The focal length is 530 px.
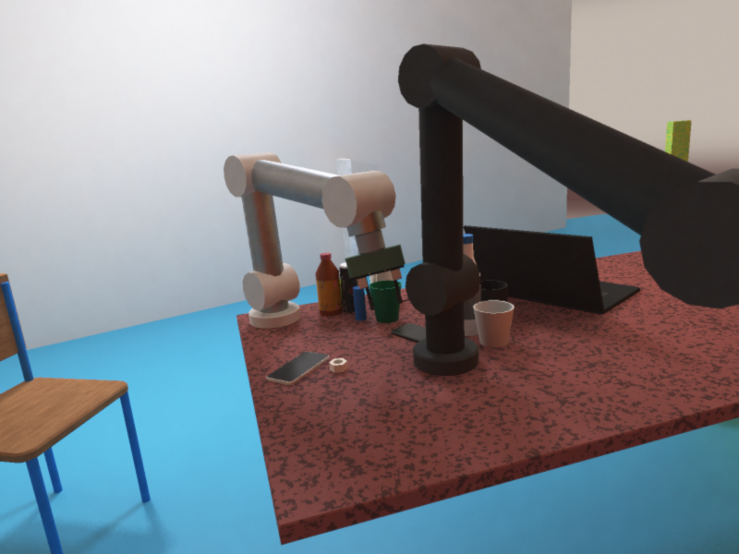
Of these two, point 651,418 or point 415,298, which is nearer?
point 651,418

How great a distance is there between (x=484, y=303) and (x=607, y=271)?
665 millimetres

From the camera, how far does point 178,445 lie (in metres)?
2.237

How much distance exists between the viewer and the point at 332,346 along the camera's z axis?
1.214 m

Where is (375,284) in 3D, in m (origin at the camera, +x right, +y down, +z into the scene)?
(0.016, 0.020, 1.370)

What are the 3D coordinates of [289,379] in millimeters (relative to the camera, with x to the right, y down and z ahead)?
(-159, 203, 1046)

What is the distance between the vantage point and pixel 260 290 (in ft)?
4.374

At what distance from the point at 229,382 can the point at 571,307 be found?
77.98 inches

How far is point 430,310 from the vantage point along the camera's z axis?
3.311 feet

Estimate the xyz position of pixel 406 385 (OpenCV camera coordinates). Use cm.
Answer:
(7.1, 20.6, 100.1)

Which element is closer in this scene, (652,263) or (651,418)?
(652,263)

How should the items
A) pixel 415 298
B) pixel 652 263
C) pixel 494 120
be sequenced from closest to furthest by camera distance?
1. pixel 652 263
2. pixel 494 120
3. pixel 415 298

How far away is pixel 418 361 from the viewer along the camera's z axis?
1.052m

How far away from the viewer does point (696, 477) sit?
71.04 inches

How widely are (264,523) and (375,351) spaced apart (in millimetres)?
935

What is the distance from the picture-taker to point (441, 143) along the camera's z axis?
3.058 feet

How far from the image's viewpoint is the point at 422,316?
4.494 ft

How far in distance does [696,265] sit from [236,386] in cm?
257.7

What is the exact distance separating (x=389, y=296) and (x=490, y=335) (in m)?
0.286

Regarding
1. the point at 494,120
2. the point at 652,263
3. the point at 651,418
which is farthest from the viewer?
the point at 651,418

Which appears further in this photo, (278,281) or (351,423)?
(278,281)

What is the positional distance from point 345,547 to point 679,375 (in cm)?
112.0

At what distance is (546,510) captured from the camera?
1706 mm
